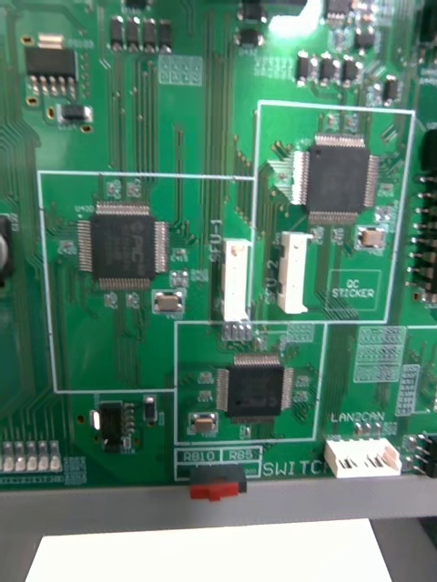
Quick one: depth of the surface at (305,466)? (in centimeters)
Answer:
6.8 cm.
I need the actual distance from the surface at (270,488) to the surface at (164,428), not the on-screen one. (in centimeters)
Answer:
2.5 cm.
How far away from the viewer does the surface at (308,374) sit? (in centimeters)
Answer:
6.4 cm.
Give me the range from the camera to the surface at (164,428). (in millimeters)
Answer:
64 mm.
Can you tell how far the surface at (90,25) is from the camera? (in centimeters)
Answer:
4.9 cm.
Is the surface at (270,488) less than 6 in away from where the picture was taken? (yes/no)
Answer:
Yes.
